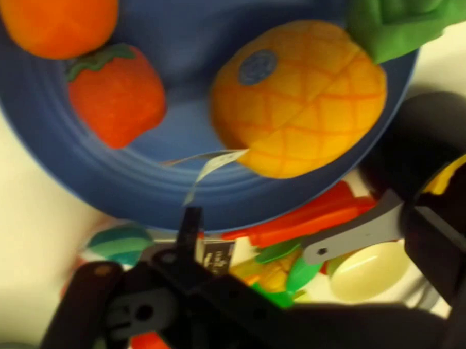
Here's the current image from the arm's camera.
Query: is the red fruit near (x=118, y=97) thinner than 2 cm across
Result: No
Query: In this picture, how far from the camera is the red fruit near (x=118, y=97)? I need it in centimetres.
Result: 19.9
